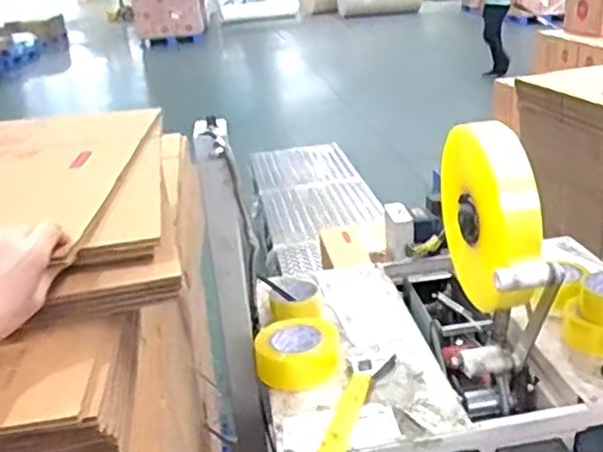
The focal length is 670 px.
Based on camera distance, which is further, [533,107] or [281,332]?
[533,107]

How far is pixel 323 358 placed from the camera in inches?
39.48

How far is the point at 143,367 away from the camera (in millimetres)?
735

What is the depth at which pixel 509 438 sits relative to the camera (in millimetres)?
898

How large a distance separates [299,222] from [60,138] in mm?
1750

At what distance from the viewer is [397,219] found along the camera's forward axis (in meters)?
1.398

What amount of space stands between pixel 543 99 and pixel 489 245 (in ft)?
3.214

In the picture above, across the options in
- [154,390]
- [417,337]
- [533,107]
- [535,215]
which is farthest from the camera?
[533,107]

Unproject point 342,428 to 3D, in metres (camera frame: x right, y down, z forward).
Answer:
(0.055, 0.268, 0.895)

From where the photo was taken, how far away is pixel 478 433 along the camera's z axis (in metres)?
0.890

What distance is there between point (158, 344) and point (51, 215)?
18.57 inches

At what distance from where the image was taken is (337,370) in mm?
1011

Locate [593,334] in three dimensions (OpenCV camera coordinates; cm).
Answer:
(45.4, 16.9, 101.8)

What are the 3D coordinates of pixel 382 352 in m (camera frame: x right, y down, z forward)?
(0.126, 0.195, 1.039)

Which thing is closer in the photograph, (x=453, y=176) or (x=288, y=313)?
(x=453, y=176)

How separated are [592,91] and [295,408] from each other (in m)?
1.146

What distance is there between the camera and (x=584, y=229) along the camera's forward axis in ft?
5.735

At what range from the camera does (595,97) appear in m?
1.615

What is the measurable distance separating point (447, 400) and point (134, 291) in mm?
513

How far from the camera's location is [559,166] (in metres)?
1.739

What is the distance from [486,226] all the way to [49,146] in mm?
716

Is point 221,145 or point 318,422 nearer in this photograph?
point 318,422

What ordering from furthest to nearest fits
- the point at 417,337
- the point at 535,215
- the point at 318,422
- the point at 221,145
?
the point at 417,337 → the point at 221,145 → the point at 318,422 → the point at 535,215
